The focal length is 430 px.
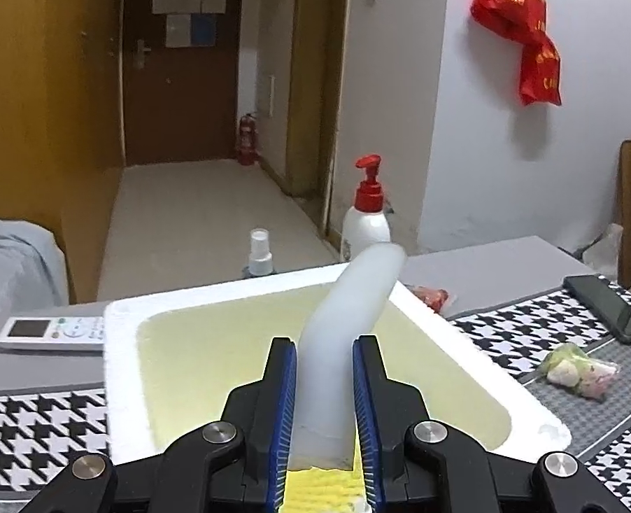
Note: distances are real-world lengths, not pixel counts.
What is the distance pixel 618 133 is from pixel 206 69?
3210 mm

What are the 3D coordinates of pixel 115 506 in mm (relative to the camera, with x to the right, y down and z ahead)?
(-37, 47, 64)

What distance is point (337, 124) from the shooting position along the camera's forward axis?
2.17 meters

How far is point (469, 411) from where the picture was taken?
0.601 feet

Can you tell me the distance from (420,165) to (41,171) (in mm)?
1318

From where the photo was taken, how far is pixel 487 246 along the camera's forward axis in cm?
70.3

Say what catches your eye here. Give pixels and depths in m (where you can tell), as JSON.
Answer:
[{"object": "white foam box", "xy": [522, 423], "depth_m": 0.158}, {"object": "white foam tube", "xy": [343, 332], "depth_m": 0.130}, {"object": "yellow ridged sponge", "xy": [319, 493]}]

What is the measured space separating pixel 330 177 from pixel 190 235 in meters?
0.87

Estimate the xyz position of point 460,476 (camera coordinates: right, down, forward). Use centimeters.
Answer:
(2.6, 3.9, 6.7)

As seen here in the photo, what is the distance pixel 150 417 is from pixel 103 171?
2.49 metres

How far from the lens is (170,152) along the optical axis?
366.9cm

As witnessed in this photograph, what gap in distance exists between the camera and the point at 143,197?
2921mm

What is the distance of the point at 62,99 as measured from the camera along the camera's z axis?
125.2 cm

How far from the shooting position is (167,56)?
327.1 cm

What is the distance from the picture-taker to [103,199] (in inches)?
88.10

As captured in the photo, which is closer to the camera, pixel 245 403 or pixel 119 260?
pixel 245 403

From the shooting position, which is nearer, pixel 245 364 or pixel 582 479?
pixel 582 479

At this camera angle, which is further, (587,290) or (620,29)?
(620,29)
